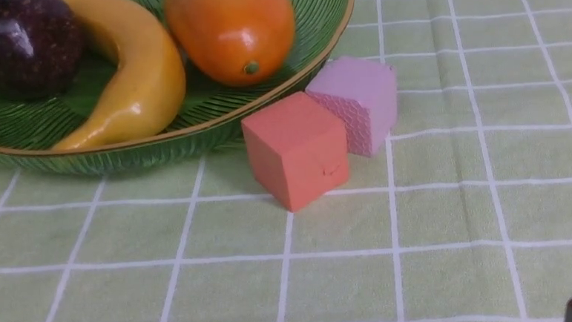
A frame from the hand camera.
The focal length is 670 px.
Q1. Compare the depth of point x=108, y=274 and point x=50, y=52. Which is farther?
A1. Point x=50, y=52

Q2. What's the distance to point x=441, y=99 from the camera position?
A2. 0.367 metres

Q3. am i right that point x=487, y=133 is further from camera than point x=33, y=312
A3. Yes

